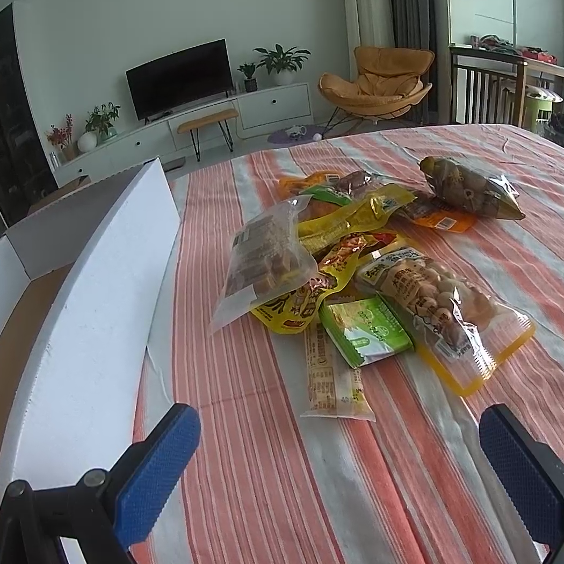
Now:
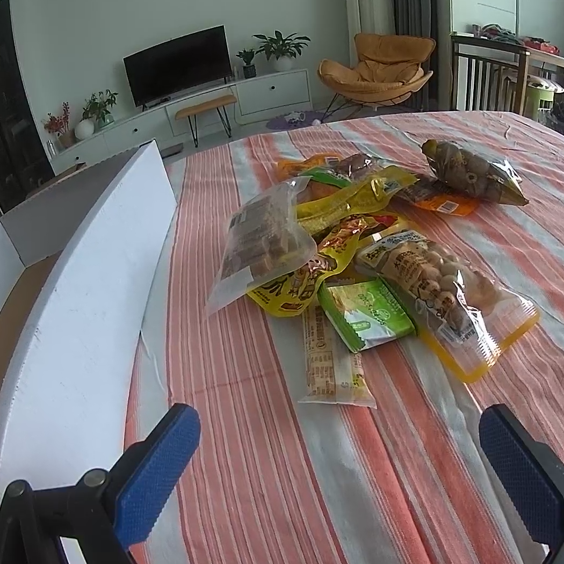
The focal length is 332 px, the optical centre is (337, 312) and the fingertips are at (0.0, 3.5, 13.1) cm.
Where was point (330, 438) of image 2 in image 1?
[331, 450]
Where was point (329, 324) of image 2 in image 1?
[330, 340]
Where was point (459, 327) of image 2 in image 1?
[455, 342]
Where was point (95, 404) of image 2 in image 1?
[104, 416]
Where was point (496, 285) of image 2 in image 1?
[491, 300]
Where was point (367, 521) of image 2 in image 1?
[367, 530]
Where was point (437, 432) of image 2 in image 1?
[434, 444]
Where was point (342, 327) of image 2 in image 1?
[343, 344]
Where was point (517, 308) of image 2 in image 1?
[513, 322]
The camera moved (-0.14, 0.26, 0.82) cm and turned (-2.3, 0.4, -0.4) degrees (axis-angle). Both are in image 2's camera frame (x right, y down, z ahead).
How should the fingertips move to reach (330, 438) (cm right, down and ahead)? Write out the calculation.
Match in image 1: (331, 450)
Lens distortion: small
With the camera's turn undone = (331, 450) rotated by (2.3, -0.4, 0.4) degrees = (328, 435)
Disparity in y = 435 - 438 = -3 px, too small to triangulate
Estimated depth ≈ 18.0 cm
Right of the camera ≈ -0.4 cm
Down from the camera ≈ 7.2 cm
From the fingertips = (right, down, depth) - fingertips = (-0.4, 7.2, 18.0) - (0.0, 3.5, 13.1) = (-0.4, 3.7, 4.9) cm
Between the fingers? no
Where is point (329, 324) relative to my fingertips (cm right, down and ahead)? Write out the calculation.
Match in image 1: (330, 340)
Lens distortion: small
With the camera's turn undone = (330, 340) rotated by (2.3, -0.4, 0.4) degrees = (328, 327)
Disparity in y = 327 - 324 = 3 px, too small to triangulate
Estimated depth ≈ 21.6 cm
Right of the camera = (x - centre x) * depth / focal length = (329 - 337) * 21.6 / 332 = -0.5 cm
Down from the camera = (y - centre y) * depth / focal length = (324 - 312) * 21.6 / 332 = 0.8 cm
From the fingertips = (right, down, depth) - fingertips = (-0.5, 0.8, 21.6) - (0.0, 3.5, 13.1) = (-0.5, -2.7, 8.5) cm
Between the fingers? no
